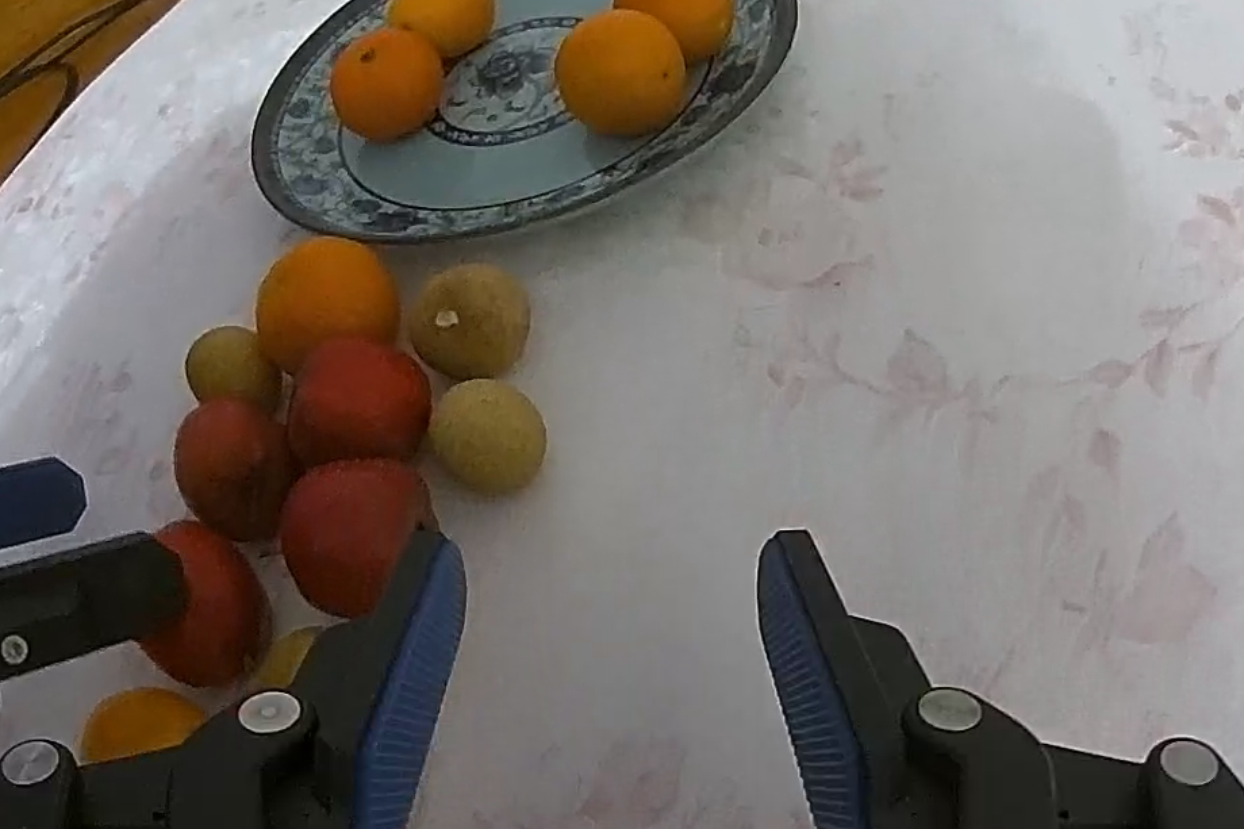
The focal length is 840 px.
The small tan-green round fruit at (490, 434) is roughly 2.4 cm across.
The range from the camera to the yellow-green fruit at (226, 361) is 18.5 cm.
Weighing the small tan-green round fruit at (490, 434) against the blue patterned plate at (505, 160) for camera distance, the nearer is the small tan-green round fruit.
